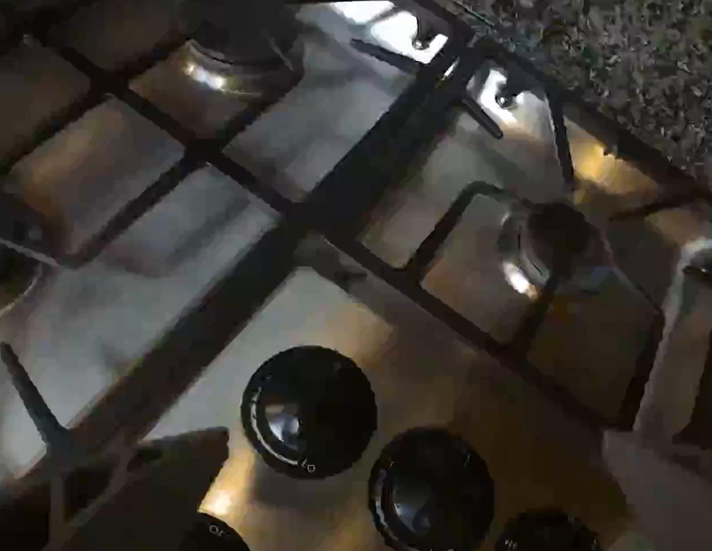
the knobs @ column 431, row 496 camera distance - 26.4 cm.
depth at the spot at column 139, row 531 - 8.5 cm.
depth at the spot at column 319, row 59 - 40.6 cm.
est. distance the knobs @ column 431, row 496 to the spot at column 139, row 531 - 20.4 cm.
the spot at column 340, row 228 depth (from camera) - 31.6 cm.
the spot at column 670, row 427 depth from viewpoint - 32.0 cm.
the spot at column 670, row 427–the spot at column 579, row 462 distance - 7.2 cm.
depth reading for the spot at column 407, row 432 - 28.9 cm.
